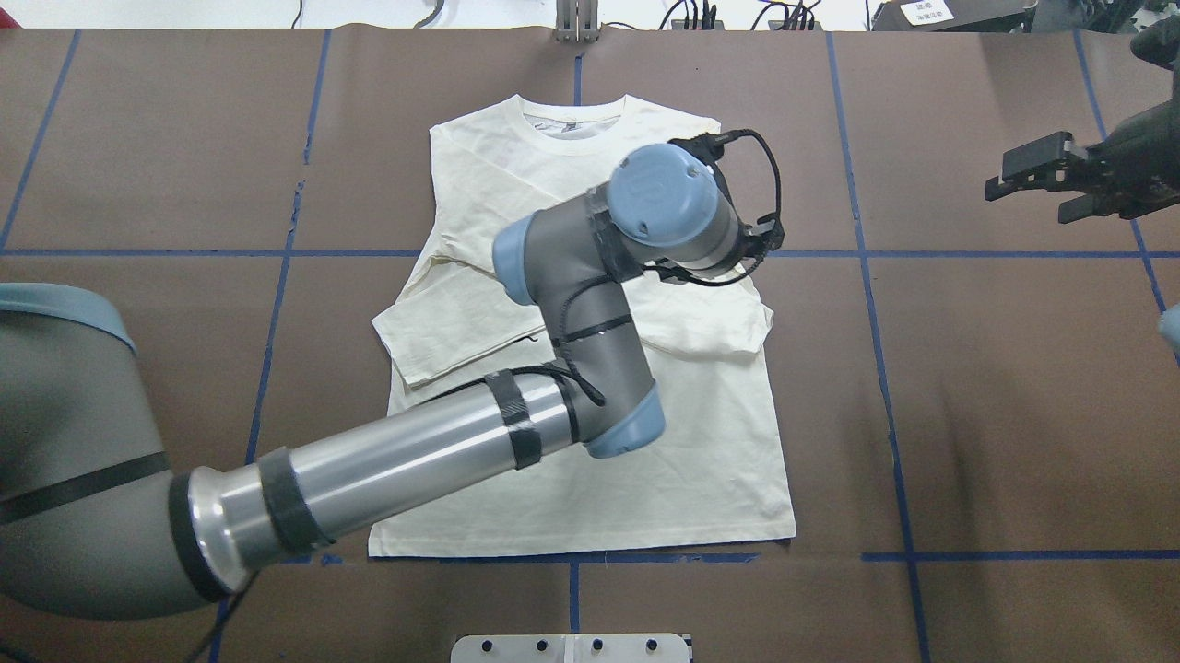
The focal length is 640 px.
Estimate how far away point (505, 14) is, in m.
1.196
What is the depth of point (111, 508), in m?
0.408
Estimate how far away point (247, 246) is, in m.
0.896
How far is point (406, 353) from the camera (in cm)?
83.3
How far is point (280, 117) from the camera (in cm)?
97.8
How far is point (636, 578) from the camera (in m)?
0.749
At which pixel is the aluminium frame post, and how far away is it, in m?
(577, 21), 0.991 m
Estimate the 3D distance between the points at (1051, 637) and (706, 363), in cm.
49.6
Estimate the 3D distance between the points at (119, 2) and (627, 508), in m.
1.311
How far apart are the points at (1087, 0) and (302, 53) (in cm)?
135.1
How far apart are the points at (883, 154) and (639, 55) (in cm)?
40.6
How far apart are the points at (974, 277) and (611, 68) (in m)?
0.618
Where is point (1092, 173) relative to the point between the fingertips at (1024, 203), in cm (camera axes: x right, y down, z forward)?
-0.4, -0.7, -9.4
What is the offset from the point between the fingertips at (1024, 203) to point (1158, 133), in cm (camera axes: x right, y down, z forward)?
-0.2, -2.3, -15.7
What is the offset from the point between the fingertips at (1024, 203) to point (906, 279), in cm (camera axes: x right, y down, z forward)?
-0.5, 5.9, 23.7
